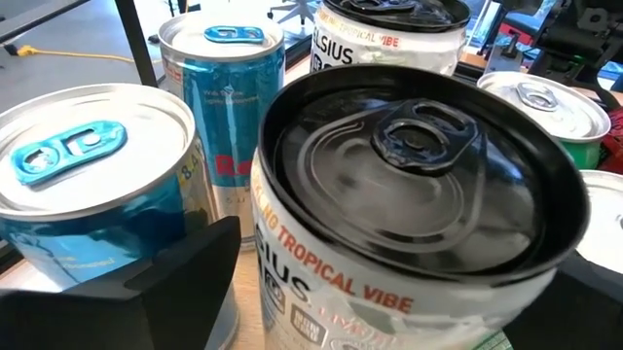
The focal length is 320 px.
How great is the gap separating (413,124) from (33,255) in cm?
9.4

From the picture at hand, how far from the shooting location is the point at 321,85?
91 millimetres

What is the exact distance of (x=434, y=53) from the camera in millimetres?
147

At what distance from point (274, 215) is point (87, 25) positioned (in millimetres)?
3384

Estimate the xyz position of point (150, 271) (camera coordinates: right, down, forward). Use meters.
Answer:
(-0.035, 0.020, 0.067)

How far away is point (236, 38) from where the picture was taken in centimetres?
13.0

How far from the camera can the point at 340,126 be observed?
0.266 ft

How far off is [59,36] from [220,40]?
10.434 ft

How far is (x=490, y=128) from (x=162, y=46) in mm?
119

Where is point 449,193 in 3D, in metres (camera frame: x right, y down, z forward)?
(0.029, 0.003, 0.069)

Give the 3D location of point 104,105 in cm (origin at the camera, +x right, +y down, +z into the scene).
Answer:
(-5.8, -2.0, 8.6)

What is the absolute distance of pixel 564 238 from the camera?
60mm

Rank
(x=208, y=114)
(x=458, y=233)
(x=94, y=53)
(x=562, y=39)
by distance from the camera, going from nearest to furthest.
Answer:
(x=458, y=233) < (x=208, y=114) < (x=562, y=39) < (x=94, y=53)

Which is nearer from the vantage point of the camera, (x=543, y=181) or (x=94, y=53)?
(x=543, y=181)

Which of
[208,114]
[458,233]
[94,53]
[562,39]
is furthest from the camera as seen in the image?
[94,53]

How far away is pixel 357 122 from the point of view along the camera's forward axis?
8.2cm

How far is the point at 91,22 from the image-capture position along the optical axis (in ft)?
8.626

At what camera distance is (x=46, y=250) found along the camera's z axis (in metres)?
0.068

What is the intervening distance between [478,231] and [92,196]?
8.1 cm

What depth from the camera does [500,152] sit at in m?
0.080

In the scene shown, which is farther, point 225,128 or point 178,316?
point 225,128

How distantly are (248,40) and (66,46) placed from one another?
9.820 ft

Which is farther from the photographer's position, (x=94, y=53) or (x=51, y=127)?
(x=94, y=53)
